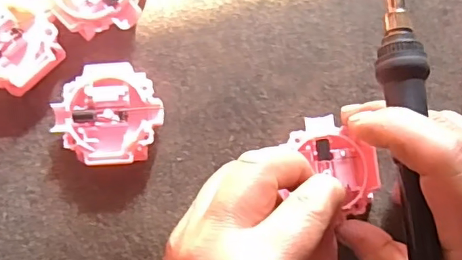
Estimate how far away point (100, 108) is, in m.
0.260
